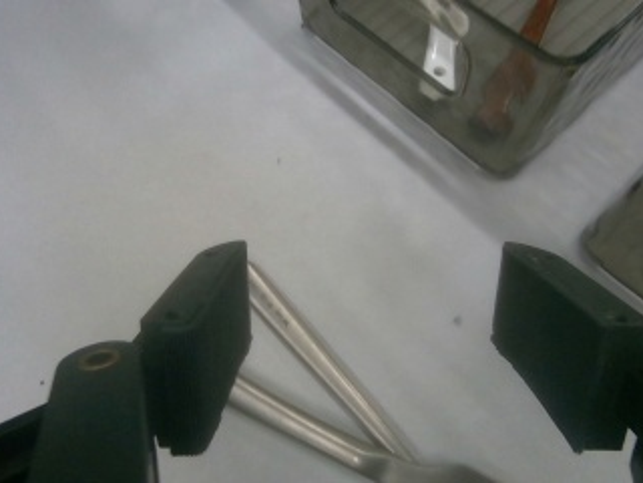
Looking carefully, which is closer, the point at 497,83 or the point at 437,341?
the point at 497,83

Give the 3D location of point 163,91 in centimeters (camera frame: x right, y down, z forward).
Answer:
(-8.8, -8.4, 24.6)

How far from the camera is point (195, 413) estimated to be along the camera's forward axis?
0.229 feet

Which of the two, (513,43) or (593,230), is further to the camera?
(593,230)

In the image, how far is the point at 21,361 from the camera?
0.199 metres

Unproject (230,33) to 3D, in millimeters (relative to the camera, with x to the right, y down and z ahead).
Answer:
(-53, -122, 256)

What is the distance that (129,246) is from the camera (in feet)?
0.699

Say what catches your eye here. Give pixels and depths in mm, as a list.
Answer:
- knife (310, 349): 184 mm

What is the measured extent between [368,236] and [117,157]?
0.458ft

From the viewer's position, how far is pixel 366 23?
0.245m

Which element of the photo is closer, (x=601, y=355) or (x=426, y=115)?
(x=601, y=355)

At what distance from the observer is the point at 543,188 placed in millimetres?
199

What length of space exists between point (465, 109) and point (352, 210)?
0.217ft

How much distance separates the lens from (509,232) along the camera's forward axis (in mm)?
194

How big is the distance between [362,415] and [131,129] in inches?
7.40

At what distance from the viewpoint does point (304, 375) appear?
0.182 m

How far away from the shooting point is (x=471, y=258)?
191 millimetres

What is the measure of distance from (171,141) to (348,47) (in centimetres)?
10.5
